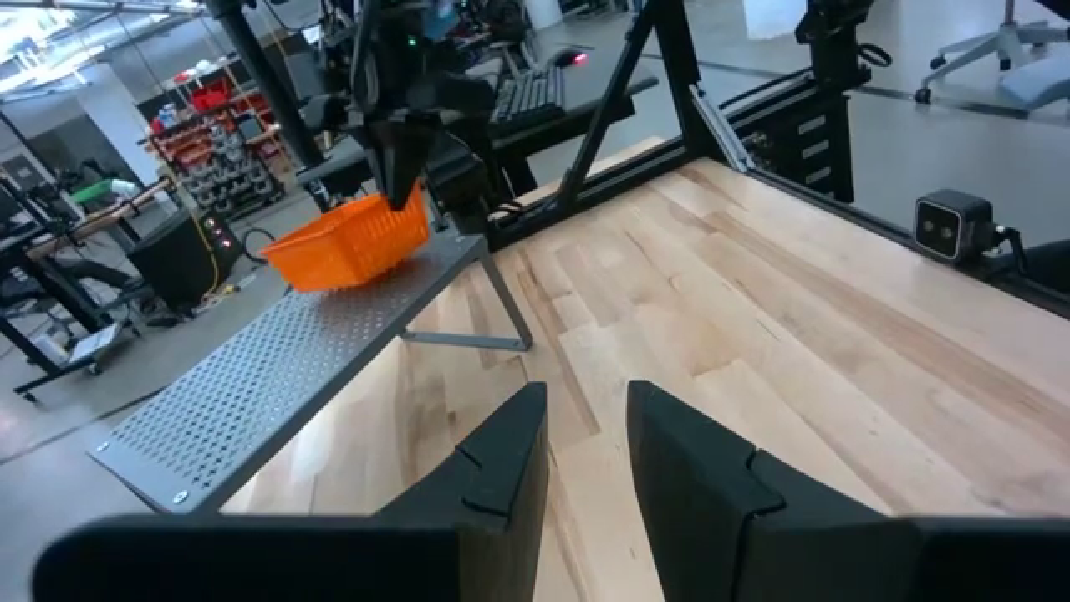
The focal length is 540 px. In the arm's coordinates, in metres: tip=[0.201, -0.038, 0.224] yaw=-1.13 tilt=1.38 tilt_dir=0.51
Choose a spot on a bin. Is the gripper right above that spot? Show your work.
Bin: at (343, 243)
Going straight down, the gripper lands: below the image
Offset right in the image ≈ -0.201 m
Offset up in the image ≈ 0.321 m
Image right, in the arm's axes = (cos(yaw), sin(yaw)) = (cos(-1.13), sin(-1.13)) = (0.427, -0.904)
Image up, in the arm's axes = (-sin(yaw), cos(yaw)) = (0.904, 0.427)
Move = offset right * image right + offset up * image up = -0.201 * (0.427, -0.904) + 0.321 * (0.904, 0.427) = (0.204, 0.319) m
New position = tip + move = (0.201, -0.038) + (0.204, 0.319) = (0.405, 0.281) m
Distance to move = sqrt(0.204^2 + 0.319^2) = 0.379 m
Lined up (within 0.02 m)? 0.379 >= 0.02, so no
